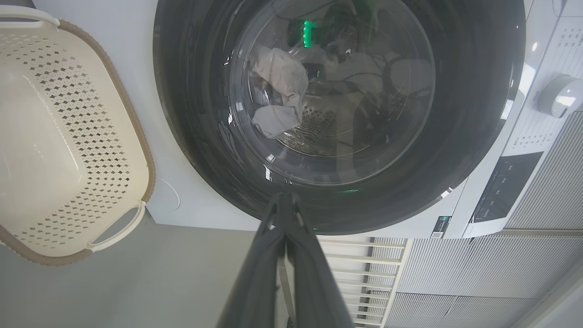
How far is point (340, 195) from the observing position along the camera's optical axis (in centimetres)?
36.6

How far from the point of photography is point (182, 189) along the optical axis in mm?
454

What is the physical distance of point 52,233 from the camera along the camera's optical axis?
0.979ft

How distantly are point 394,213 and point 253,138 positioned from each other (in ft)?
0.845

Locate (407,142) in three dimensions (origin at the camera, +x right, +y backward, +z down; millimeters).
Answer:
(169, -316, -22)

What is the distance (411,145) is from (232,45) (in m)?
0.282

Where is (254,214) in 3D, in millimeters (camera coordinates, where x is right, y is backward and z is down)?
(-62, -390, 100)

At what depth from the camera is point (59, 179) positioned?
36.1cm

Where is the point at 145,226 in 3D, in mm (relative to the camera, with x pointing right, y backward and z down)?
(-347, -530, 165)

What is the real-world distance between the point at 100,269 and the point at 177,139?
322 millimetres

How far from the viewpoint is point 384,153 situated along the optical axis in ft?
1.111

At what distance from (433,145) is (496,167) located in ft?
0.402

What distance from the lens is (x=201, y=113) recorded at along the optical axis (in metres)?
0.316

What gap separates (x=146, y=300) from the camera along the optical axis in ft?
1.708

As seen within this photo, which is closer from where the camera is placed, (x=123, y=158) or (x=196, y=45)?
(x=196, y=45)

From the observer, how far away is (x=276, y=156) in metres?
0.393

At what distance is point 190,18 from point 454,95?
12.99 inches

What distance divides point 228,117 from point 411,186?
0.294m

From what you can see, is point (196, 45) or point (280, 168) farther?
point (280, 168)

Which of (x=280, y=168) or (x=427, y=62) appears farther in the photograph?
(x=280, y=168)

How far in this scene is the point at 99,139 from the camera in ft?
1.220
